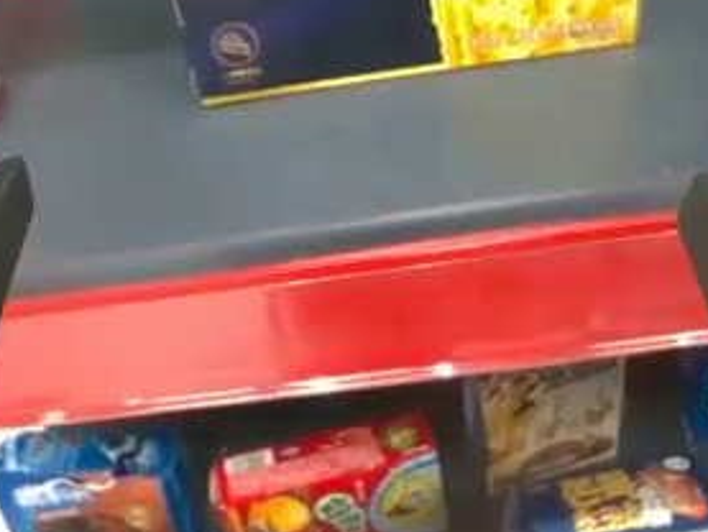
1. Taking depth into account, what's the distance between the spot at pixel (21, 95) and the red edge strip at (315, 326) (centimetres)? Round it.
17 cm
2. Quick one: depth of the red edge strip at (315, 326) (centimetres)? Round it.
25 cm
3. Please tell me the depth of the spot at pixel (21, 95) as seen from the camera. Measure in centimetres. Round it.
33 cm
